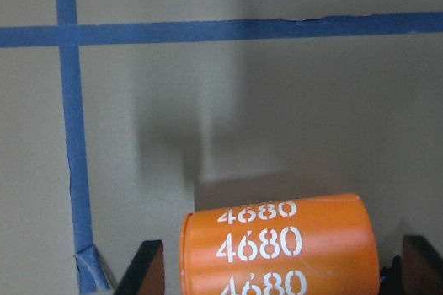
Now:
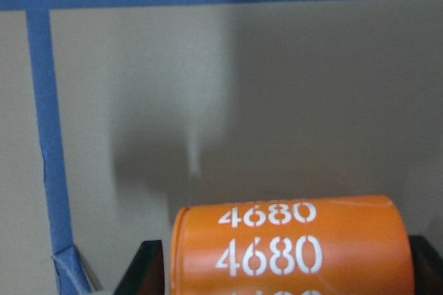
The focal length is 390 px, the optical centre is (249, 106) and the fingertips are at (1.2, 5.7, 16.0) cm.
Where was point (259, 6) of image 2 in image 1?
[252, 42]
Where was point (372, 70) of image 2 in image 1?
[345, 94]
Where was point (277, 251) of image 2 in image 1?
[266, 240]
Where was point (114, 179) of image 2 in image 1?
[130, 188]
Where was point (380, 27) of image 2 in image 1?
[350, 59]
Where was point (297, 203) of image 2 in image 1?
[282, 203]
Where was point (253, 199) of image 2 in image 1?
[246, 203]
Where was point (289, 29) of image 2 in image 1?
[276, 61]
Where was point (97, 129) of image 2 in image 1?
[116, 145]
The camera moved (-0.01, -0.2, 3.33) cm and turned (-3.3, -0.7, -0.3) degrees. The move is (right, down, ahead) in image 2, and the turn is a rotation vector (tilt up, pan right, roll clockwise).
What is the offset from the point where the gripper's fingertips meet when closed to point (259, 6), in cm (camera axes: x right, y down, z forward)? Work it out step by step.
Match in image 1: (252, 42)
Lens distortion: small
Corrected for the turn = (252, 42) rotated by (3.3, 0.7, 0.3) degrees = (257, 19)
Disparity in y = 19 - 6 = 13 px
Pixels from centre = 19 - 106 = -87 px
Depth = (focal length * move down - pixels from centre * move ahead) / disparity = (390 * (-0.2) - (-87) * 3.33) / 13 = (-78 - (-289.71)) / 13 = 211.71 / 13 = 16.3 cm
Right of the camera = (x - centre x) * depth / focal length = (259 - 249) * 16.3 / 390 = 0.4 cm
Down from the camera = (y - centre y) * depth / focal length = (6 - 106) * 16.3 / 390 = -4.2 cm
Offset = (right, down, depth) - fingertips = (0.4, -4.2, 16.3) - (1.2, 5.7, 16.0) = (-0.8, -9.9, 0.3) cm
If I closed now, would that point be between the fingertips? no
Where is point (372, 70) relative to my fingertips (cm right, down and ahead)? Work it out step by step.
Match in image 1: (345, 94)
Lens distortion: small
Corrected for the turn = (345, 94) rotated by (3.3, 0.7, 0.3) degrees = (351, 72)
Disparity in x = 351 - 372 = -21 px
Pixels from centre = 351 - 249 = 102 px
Depth = (focal length * move right - pixels from centre * move ahead) / disparity = (390 * (-0.01) - 102 * 3.33) / (-21) = (-3.9 - 339.66) / (-21) = -343.56 / (-21) = 16.4 cm
Right of the camera = (x - centre x) * depth / focal length = (372 - 249) * 16.4 / 390 = 5.2 cm
Down from the camera = (y - centre y) * depth / focal length = (70 - 106) * 16.4 / 390 = -1.5 cm
Offset = (right, down, depth) - fingertips = (5.2, -1.5, 16.4) - (1.2, 5.7, 16.0) = (4.0, -7.2, 0.4) cm
If I closed now, would that point be between the fingertips? no
